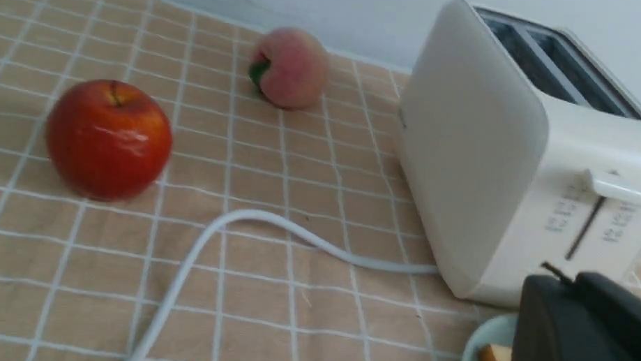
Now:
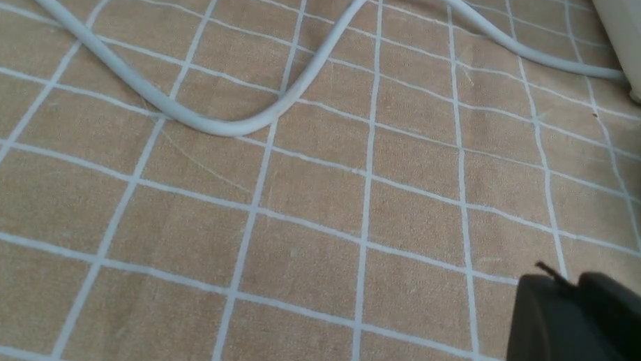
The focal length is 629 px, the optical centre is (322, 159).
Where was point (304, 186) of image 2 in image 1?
out of view
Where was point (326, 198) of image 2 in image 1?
out of view
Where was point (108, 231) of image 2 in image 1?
out of view
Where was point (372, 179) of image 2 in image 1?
out of view
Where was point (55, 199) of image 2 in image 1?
out of view
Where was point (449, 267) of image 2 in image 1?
out of view
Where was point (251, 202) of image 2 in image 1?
out of view
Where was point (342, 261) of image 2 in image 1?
out of view
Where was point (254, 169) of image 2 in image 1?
out of view
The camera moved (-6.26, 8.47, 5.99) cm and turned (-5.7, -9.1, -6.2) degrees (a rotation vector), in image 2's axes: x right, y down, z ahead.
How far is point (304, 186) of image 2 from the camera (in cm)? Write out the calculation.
Match in image 1: out of view, so can't triangulate
Depth by eye ≈ 25.9 cm
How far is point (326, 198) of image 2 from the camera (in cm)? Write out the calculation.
Match in image 1: out of view, so can't triangulate
Depth by eye ≈ 25.9 cm
